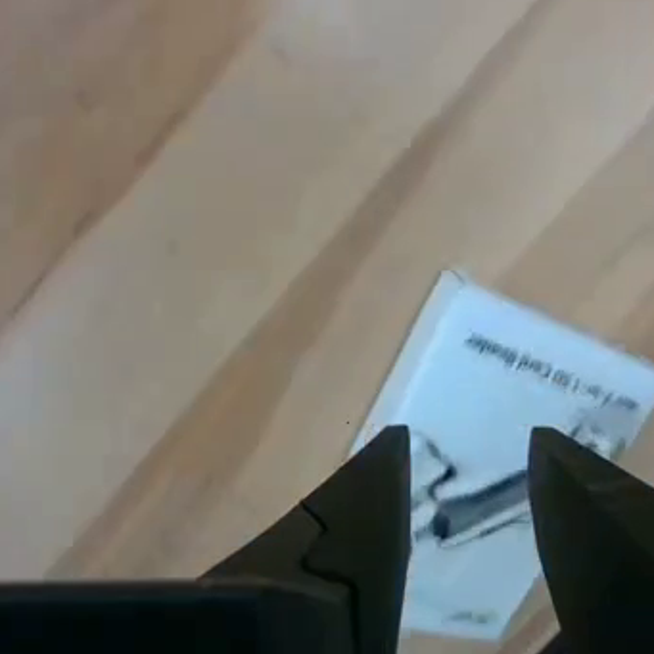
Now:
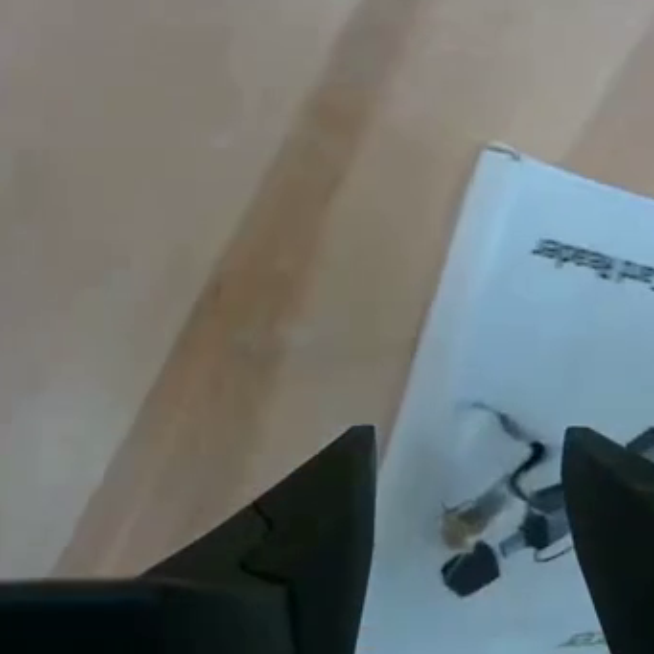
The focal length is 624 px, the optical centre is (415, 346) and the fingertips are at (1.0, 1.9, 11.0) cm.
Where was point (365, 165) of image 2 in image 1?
[365, 279]
